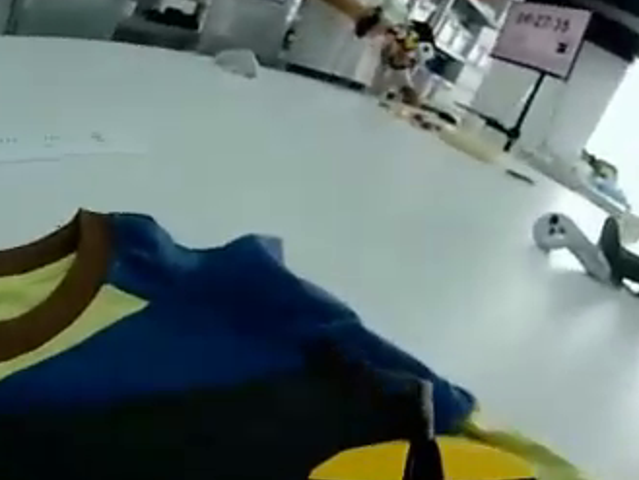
* **camera depth of pixel <476, 304> (mm):** 295
* **pixel <329, 26> z distance from camera (mm):** 1215
* **farther from camera (pixel <164, 160> vs pixel <595, 280>):** pixel <595, 280>
* **depth reading for pixel <498, 403> (mm):** 199
* **farther from viewpoint pixel <237, 6> vs pixel <601, 131>:** pixel <601, 131>
